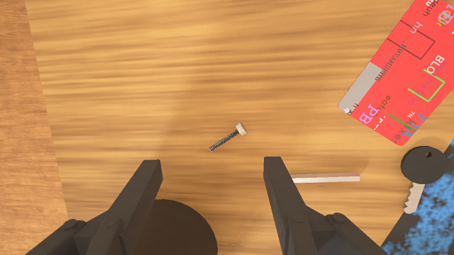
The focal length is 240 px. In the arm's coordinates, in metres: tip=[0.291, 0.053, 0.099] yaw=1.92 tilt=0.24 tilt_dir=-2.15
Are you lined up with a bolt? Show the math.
Bolt: at (229, 137)
Spot straight below the gripper: (225, 145)
Offset right in the picture: about 0.004 m
Offset up in the picture: about 0.008 m
Picture right, in the arm's axes = (cos(yaw), sin(yaw)) = (cos(1.92), sin(1.92)) = (-0.342, 0.940)
Picture up, in the arm's axes = (-sin(yaw), cos(yaw)) = (-0.940, -0.342)
Move = offset right * picture right + offset up * picture up = 0.004 * (-0.342, 0.940) + 0.008 * (-0.940, -0.342) = (-0.009, 0.001) m
Target = tip + move = (0.291, 0.053) + (-0.009, 0.001) = (0.282, 0.054) m
Length of the move = sqrt((-0.009)^2 + 0.001^2) = 0.009 m
Lined up (within 0.02 m)? 0.009 < 0.02, so yes
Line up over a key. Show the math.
Key: at (421, 172)
Spot straight below the gripper: (225, 145)
Offset right in the picture: about 0.139 m
Offset up in the picture: about -0.016 m
Picture right, in the arm's axes = (cos(yaw), sin(yaw)) = (cos(1.92), sin(1.92)) = (-0.342, 0.940)
Picture up, in the arm's axes = (-sin(yaw), cos(yaw)) = (-0.940, -0.342)
Move = offset right * picture right + offset up * picture up = 0.139 * (-0.342, 0.940) + (-0.016) * (-0.940, -0.342) = (-0.032, 0.136) m
Target = tip + move = (0.291, 0.053) + (-0.032, 0.136) = (0.259, 0.189) m
Length of the move = sqrt((-0.032)^2 + 0.136^2) = 0.140 m
Lined up to begin with (within 0.02 m)? 0.140 >= 0.02, so no
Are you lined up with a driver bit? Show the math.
Driver bit: at (325, 178)
Spot straight below the gripper: (225, 145)
Offset right in the picture: about 0.074 m
Offset up in the picture: about -0.022 m
Picture right, in the arm's axes = (cos(yaw), sin(yaw)) = (cos(1.92), sin(1.92)) = (-0.342, 0.940)
Picture up, in the arm's axes = (-sin(yaw), cos(yaw)) = (-0.940, -0.342)
Move = offset right * picture right + offset up * picture up = 0.074 * (-0.342, 0.940) + (-0.022) * (-0.940, -0.342) = (-0.005, 0.077) m
Target = tip + move = (0.291, 0.053) + (-0.005, 0.077) = (0.286, 0.130) m
Length of the move = sqrt((-0.005)^2 + 0.077^2) = 0.077 m
Lined up (within 0.02 m)? 0.077 >= 0.02, so no
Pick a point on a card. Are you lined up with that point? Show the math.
Card: at (406, 74)
Spot straight below the gripper: (225, 145)
Offset right in the picture: about 0.123 m
Offset up in the picture: about 0.051 m
Picture right, in the arm's axes = (cos(yaw), sin(yaw)) = (cos(1.92), sin(1.92)) = (-0.342, 0.940)
Picture up, in the arm's axes = (-sin(yaw), cos(yaw)) = (-0.940, -0.342)
Move = offset right * picture right + offset up * picture up = 0.123 * (-0.342, 0.940) + 0.051 * (-0.940, -0.342) = (-0.090, 0.098) m
Target = tip + move = (0.291, 0.053) + (-0.090, 0.098) = (0.201, 0.151) m
Length of the move = sqrt((-0.090)^2 + 0.098^2) = 0.133 m
Lined up (within 0.02 m)? 0.133 >= 0.02, so no
